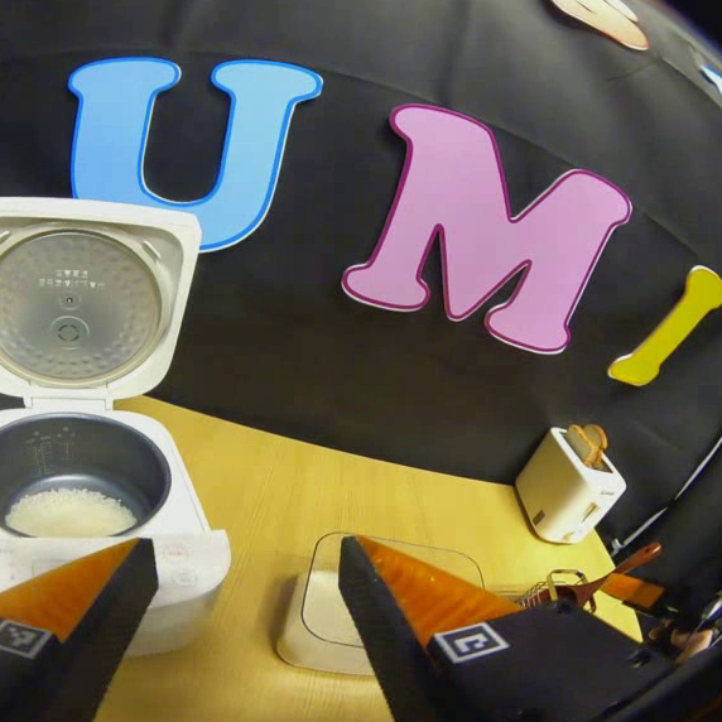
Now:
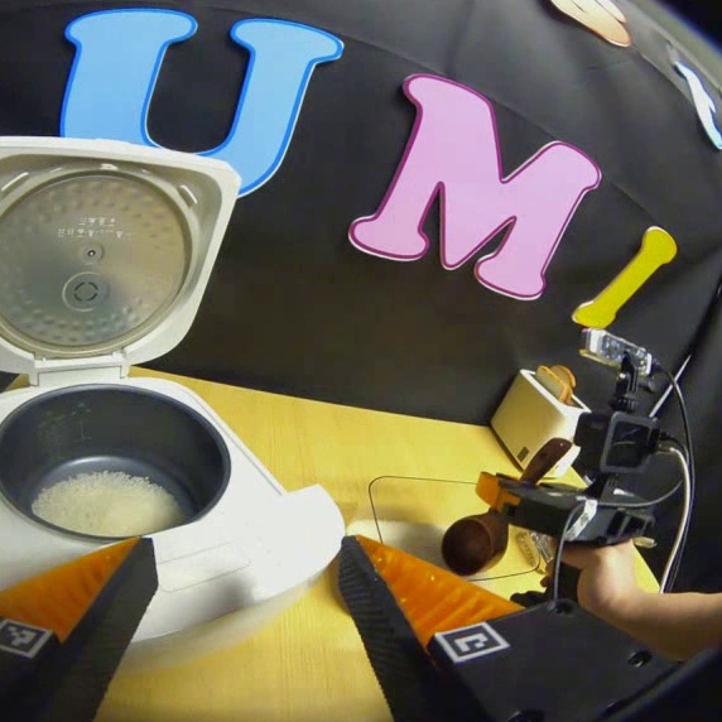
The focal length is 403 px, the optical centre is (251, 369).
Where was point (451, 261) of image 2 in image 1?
[456, 312]
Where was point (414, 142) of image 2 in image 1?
[406, 180]
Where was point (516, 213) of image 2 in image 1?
[531, 256]
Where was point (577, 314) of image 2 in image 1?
[613, 369]
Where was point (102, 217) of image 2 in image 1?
[76, 270]
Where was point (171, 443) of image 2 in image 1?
[139, 470]
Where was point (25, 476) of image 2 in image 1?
[6, 485]
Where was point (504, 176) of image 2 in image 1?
[513, 213]
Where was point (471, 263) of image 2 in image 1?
[480, 313]
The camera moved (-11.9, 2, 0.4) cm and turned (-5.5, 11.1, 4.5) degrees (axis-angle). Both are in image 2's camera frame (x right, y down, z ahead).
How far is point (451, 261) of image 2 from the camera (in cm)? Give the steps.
Match in image 1: (456, 312)
Lens distortion: too large to triangulate
Depth by eye ~ 51.4 cm
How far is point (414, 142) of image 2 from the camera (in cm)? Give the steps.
Match in image 1: (406, 180)
Lens distortion: too large to triangulate
Depth by eye ~ 39.7 cm
